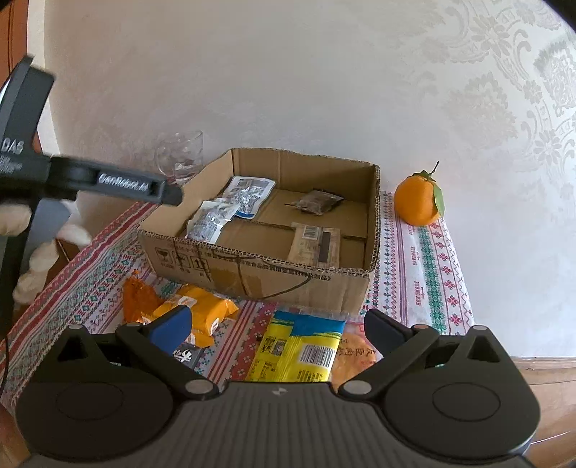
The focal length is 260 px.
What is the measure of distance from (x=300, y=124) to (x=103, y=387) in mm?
474

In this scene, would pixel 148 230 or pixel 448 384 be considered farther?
pixel 148 230

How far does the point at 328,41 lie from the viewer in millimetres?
336

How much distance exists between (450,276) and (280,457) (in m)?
0.351

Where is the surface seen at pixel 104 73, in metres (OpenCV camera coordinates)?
(-0.431, -0.431, 0.457)

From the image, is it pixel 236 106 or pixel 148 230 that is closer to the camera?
pixel 148 230

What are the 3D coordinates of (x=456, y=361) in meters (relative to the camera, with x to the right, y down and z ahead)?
(0.050, 0.032, 0.058)

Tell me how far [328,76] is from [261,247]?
12.04 inches

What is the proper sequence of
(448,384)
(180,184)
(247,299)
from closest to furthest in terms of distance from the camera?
(448,384) → (247,299) → (180,184)

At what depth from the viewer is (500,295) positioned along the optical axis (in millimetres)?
505

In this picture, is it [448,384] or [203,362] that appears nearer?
[448,384]

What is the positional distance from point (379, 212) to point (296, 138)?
0.246 metres

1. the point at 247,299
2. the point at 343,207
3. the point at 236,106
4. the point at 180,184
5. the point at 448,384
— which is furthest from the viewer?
the point at 180,184

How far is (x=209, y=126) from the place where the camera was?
49.1 centimetres

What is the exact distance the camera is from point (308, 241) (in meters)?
0.306

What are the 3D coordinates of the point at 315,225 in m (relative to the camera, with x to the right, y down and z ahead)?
(0.050, -0.028, 0.356)

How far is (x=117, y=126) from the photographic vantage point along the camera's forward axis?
547mm

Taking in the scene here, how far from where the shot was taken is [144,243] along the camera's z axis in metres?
0.271

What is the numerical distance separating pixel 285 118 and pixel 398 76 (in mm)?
215

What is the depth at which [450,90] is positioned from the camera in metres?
0.317

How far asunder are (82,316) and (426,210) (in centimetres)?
49.6

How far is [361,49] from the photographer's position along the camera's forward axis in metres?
0.329

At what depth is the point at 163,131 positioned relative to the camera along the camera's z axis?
1.721ft
